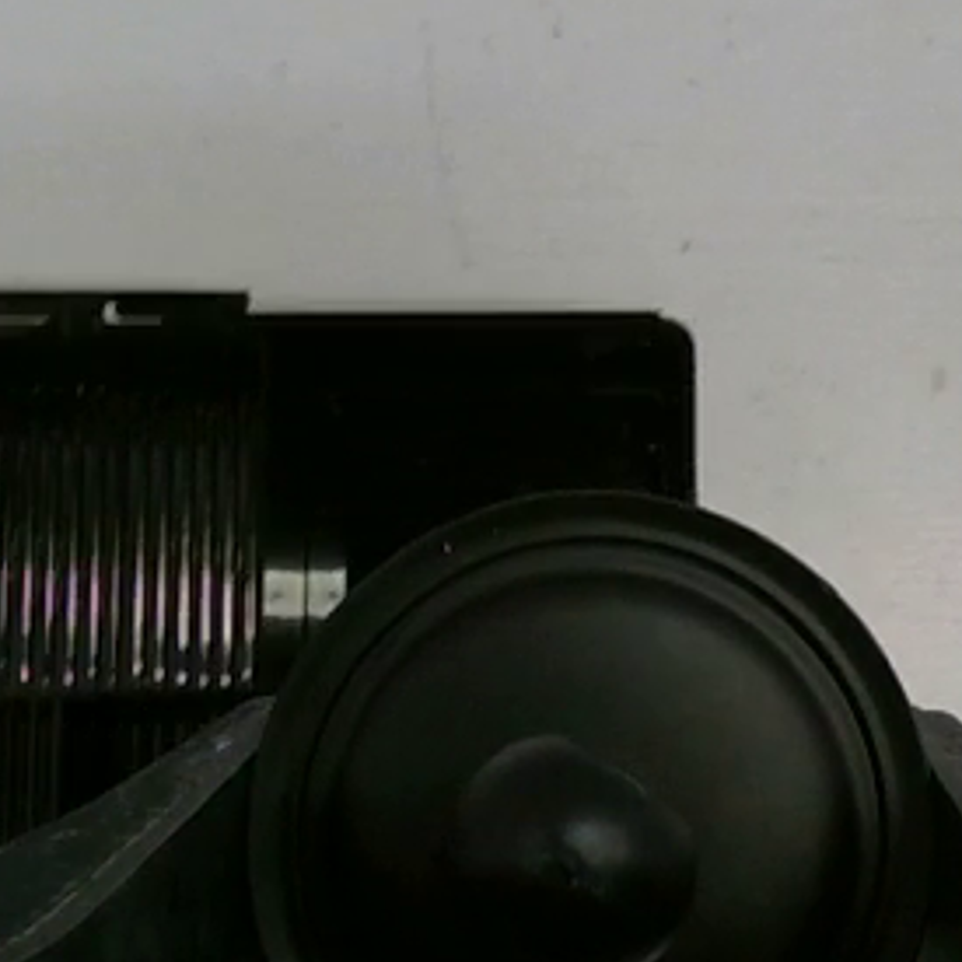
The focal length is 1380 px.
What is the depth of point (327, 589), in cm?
27.8
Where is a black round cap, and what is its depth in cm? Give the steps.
Location: (589, 834)
Endpoints: (253, 841), (925, 841)
Apparent size = 925 - 253 = 672 px
Real size ≈ 5.8 cm
Depth = focal length · real size / apparent size = 1380 · 5.8 / 672 = 11.9 cm
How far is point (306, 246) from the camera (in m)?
0.330
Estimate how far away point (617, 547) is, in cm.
12.1
